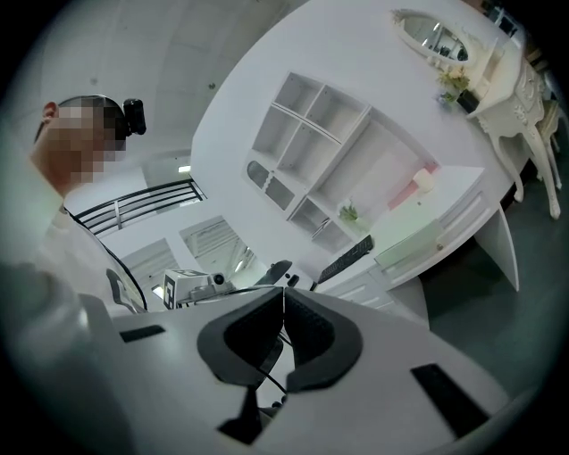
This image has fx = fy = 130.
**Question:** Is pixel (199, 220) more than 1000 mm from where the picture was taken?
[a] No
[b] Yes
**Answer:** [b]

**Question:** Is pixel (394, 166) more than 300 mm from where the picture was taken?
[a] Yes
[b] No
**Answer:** [a]

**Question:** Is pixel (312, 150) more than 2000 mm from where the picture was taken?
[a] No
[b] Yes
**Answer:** [a]

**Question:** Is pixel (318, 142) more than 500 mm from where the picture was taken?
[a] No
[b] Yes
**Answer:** [b]

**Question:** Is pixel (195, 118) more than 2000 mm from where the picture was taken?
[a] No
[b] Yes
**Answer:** [b]

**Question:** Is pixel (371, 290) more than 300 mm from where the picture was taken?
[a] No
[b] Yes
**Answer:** [b]

